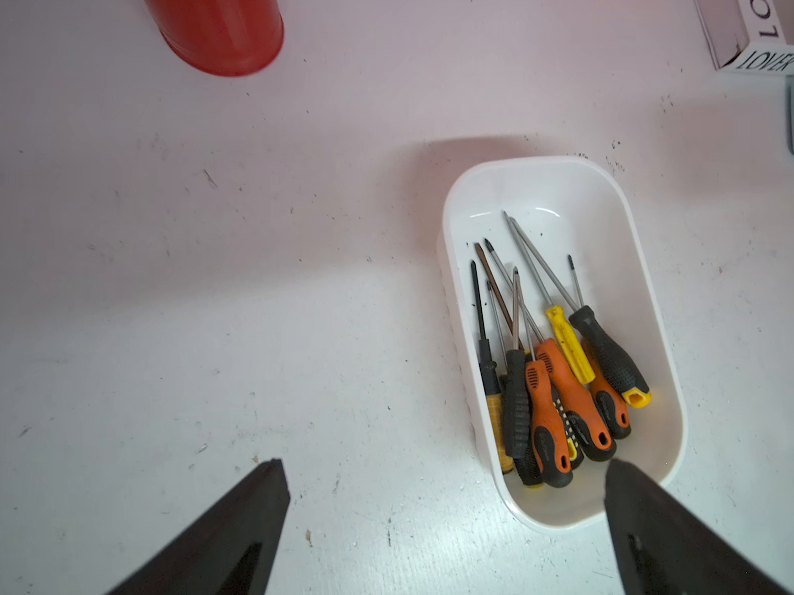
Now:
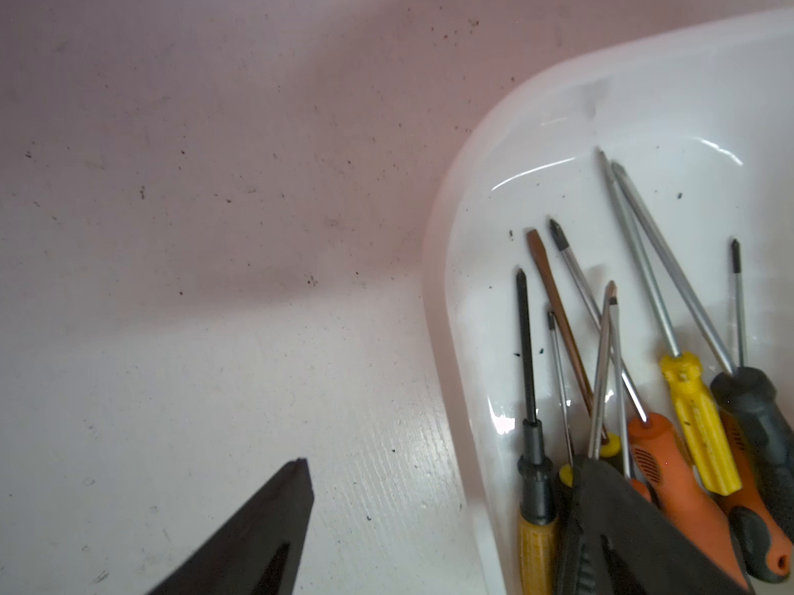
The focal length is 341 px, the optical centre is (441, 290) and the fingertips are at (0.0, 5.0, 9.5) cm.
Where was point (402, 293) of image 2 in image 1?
[414, 270]
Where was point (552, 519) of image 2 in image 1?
[498, 391]
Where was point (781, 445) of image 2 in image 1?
[600, 336]
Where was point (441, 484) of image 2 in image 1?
[434, 384]
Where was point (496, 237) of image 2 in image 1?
[461, 245]
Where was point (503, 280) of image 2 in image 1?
[465, 266]
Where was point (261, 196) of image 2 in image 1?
[349, 217]
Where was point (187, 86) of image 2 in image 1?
[322, 169]
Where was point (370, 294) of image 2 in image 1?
[398, 269]
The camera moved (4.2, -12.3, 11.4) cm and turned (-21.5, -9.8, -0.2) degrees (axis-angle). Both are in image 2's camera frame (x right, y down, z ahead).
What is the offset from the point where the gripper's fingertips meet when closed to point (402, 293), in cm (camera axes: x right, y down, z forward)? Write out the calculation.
Match in image 1: (414, 270)
Lens distortion: small
With the camera's turn undone = (414, 270) rotated by (21.5, 9.8, 0.2) degrees = (474, 132)
Parallax in y = 132 − 293 = -161 px
Pixels from centre = 132 − 290 = -158 px
Depth = (focal length × move down − pixels from centre × move ahead) / parallax = (341 × (-12.3) − (-158) × 11.4) / (-161) = (-4194.3 − (-1801.2)) / (-161) = -2393.1 / (-161) = 14.9 cm
Right of the camera = (x − centre x) × depth / focal length = (402 − 441) × 14.9 / 341 = -1.7 cm
Down from the camera = (y − centre y) × depth / focal length = (293 − 290) × 14.9 / 341 = 0.1 cm
Offset = (right, down, depth) − fingertips = (-1.7, 0.1, 14.9) − (0.0, 5.0, 9.5) = (-1.7, -4.9, 5.4) cm
Would closing now pinch that exact spot? no
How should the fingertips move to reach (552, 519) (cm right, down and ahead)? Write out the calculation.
Match in image 1: (498, 391)
Lens distortion: small
With the camera's turn undone = (498, 391) rotated by (21.5, 9.8, 0.2) degrees = (557, 262)
Parallax in y = 262 − 519 = -257 px
Pixels from centre = 262 − 290 = -28 px
Depth = (focal length × move down − pixels from centre × move ahead) / parallax = (341 × (-12.3) − (-28) × 11.4) / (-257) = (-4194.3 − (-319.2)) / (-257) = -3875.1 / (-257) = 15.1 cm
Right of the camera ≈ 4.9 cm
Down from the camera ≈ 9.5 cm
Offset = (right, down, depth) − fingertips = (4.9, 9.5, 15.1) − (0.0, 5.0, 9.5) = (4.9, 4.5, 5.6) cm
Would closing now pinch that exact spot? no
